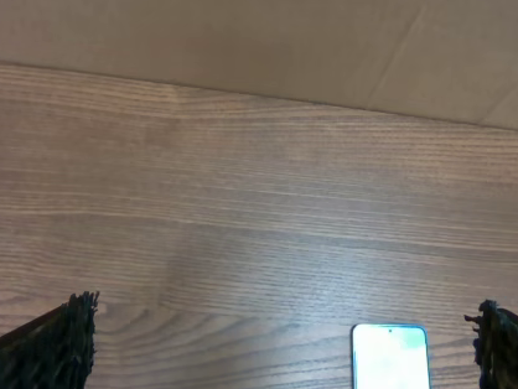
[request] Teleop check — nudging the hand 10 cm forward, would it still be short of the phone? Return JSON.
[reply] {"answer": true}
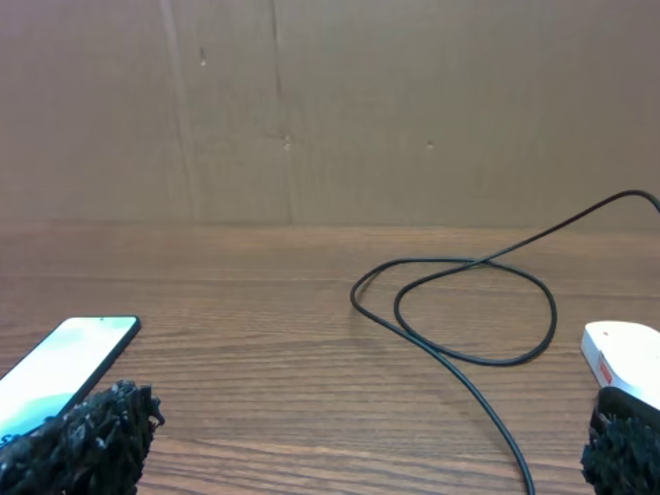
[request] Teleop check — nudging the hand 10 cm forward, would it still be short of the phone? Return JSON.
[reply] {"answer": true}
